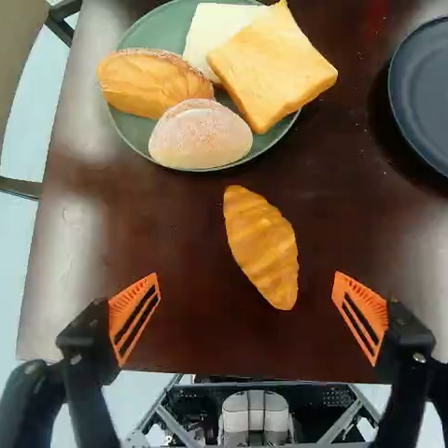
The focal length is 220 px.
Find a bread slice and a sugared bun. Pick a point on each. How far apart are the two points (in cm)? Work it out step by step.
Bread slice: at (269, 67), depth ≈ 25.0 cm
Sugared bun: at (198, 134), depth ≈ 21.7 cm
Difference in the image plane ≈ 11.7 cm
Depth difference = 25.0 − 21.7 = 3.3 cm
Straight-line distance = √(difference in the image plane² + depth difference²) = √(11.7² + 3.3²) = 12.2 cm
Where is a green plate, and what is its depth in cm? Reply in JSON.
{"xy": [163, 28], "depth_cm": 30.0}
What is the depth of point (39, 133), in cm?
116.2
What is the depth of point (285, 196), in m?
0.268
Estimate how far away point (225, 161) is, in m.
0.251
